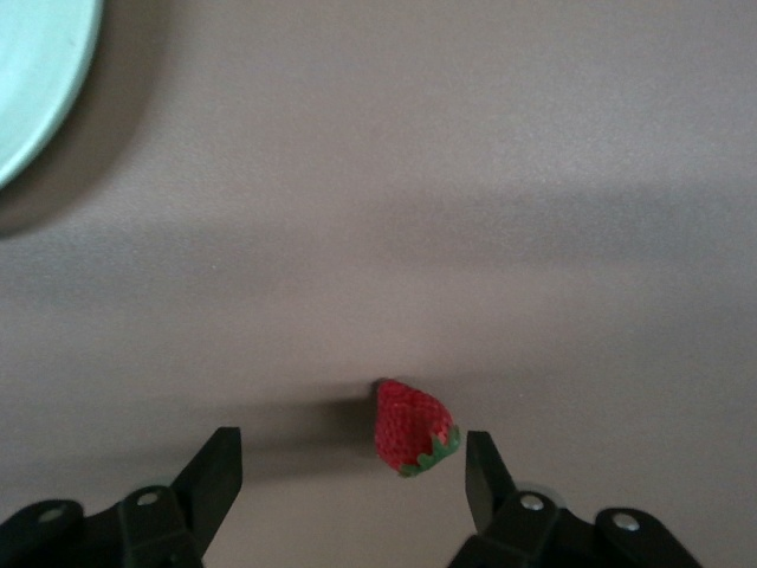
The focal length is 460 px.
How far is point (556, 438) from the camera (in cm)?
19.8
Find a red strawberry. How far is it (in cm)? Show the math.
Position in the image: (416, 431)
Edge pixels: (417, 389), (417, 473)
Size in the image = 473 − 389 = 84 px
True size ≈ 3.0 cm
Distance = focal length × true size / size in the image = 460 × 3.0 / 84 = 16.4 cm
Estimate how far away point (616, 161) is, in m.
0.180
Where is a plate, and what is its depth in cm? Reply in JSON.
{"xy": [49, 36], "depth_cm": 14.9}
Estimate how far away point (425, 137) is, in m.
0.174
